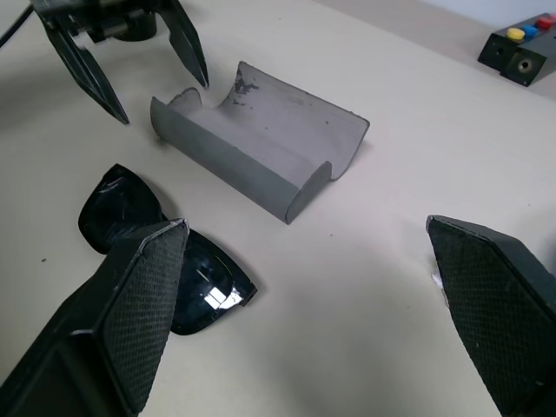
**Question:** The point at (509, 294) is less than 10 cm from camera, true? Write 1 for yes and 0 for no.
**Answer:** 1

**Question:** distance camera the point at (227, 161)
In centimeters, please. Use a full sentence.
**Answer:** Seen from the camera, the point at (227, 161) lies at a depth of 25.6 cm.

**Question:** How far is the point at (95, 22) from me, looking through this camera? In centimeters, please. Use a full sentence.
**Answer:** The estimated depth of the point at (95, 22) from the camera is 24.5 cm.

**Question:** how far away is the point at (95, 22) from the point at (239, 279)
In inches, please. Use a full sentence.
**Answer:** Measured point to point, the point at (239, 279) and the point at (95, 22) are 8.3 in apart.

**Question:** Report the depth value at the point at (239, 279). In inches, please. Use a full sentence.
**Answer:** Seen from the camera, the point at (239, 279) lies at a depth of 7.8 in.

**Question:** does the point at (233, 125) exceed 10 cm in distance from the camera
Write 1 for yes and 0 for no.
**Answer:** 1

